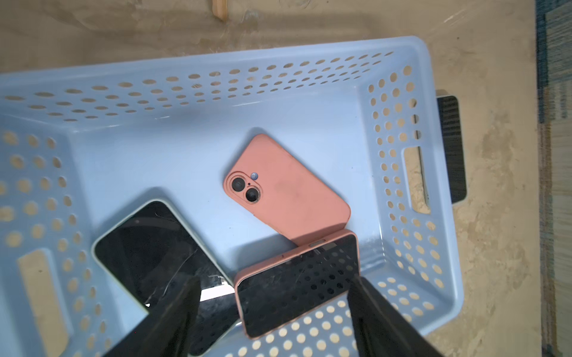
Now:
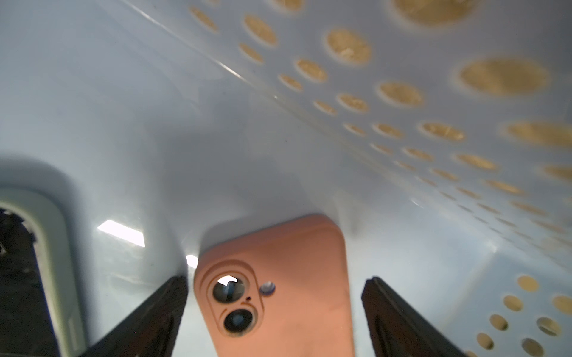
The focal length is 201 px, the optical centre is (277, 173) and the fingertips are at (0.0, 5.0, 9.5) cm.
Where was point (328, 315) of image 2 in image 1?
[290, 169]
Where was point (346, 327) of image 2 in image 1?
[304, 169]
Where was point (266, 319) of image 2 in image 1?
[263, 187]
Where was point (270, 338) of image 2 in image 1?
[272, 194]
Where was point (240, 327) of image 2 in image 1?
[255, 197]
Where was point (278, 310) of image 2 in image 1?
[266, 181]
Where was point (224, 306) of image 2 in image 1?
[241, 191]
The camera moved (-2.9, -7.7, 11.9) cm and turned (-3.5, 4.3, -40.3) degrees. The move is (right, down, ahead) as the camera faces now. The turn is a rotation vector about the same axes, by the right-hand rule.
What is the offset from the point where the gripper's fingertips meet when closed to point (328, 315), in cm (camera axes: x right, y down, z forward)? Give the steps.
Match in image 1: (290, 169)
Lens distortion: small
With the camera's turn undone = (290, 169) rotated by (3.5, -4.3, 40.3) degrees = (280, 162)
Disparity in y = 162 - 315 = -153 px
Pixels from centre = 162 - 173 = -11 px
Depth = (focal length * move down - pixels from centre * move ahead) / disparity = (201 * (-7.7) - (-11) * 11.9) / (-153) = (-1547.7 - (-130.9)) / (-153) = -1416.8 / (-153) = 9.3 cm
Right of the camera ≈ 2.4 cm
Down from the camera ≈ 6.2 cm
From the fingertips = (right, down, depth) - fingertips = (2.4, 6.2, 9.3) - (0.0, 5.0, 9.5) = (2.4, 1.2, -0.2) cm
Between the fingers? maybe
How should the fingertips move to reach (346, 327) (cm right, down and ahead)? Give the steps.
Match in image 1: (304, 169)
Lens distortion: small
With the camera's turn undone = (304, 169) rotated by (3.5, -4.3, 40.3) degrees = (290, 171)
Disparity in y = 171 - 327 = -156 px
Pixels from centre = 171 - 173 = -2 px
Depth = (focal length * move down - pixels from centre * move ahead) / disparity = (201 * (-7.7) - (-2) * 11.9) / (-156) = (-1547.7 - (-23.8)) / (-156) = -1523.9 / (-156) = 9.8 cm
Right of the camera ≈ 3.4 cm
Down from the camera ≈ 7.1 cm
From the fingertips = (right, down, depth) - fingertips = (3.4, 7.1, 9.8) - (0.0, 5.0, 9.5) = (3.4, 2.1, 0.3) cm
Between the fingers? no
